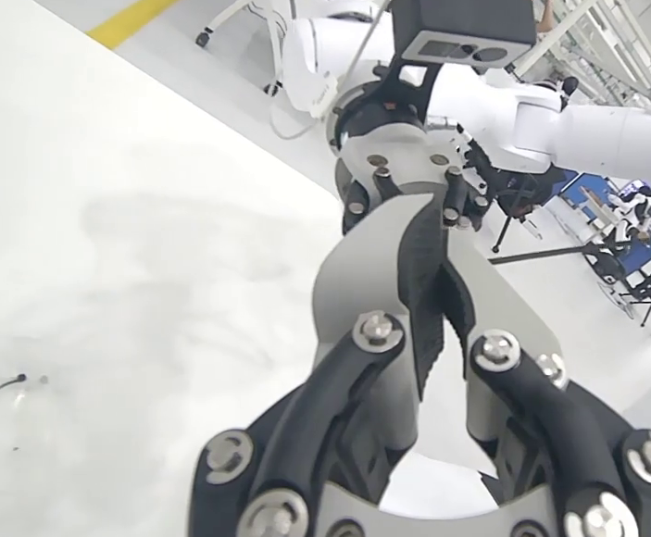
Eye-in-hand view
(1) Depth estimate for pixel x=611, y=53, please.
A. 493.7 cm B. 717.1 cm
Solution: A
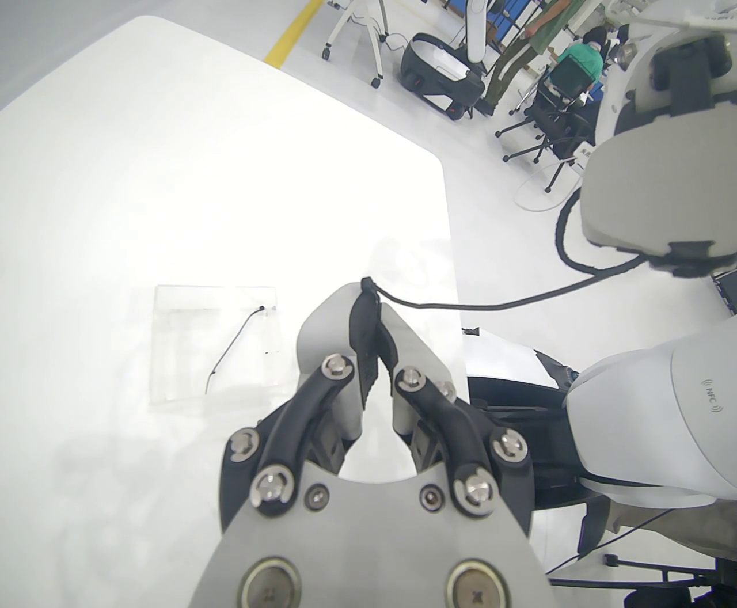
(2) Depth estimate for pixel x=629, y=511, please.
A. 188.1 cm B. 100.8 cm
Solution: B
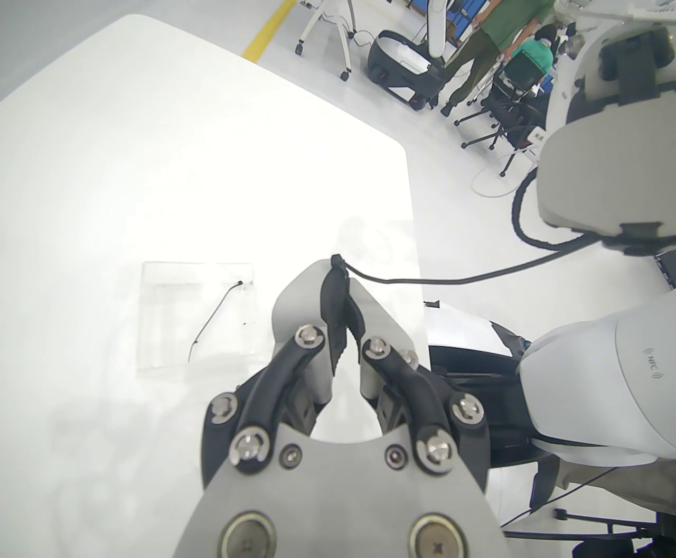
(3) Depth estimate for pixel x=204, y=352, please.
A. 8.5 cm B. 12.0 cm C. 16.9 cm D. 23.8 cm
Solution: D
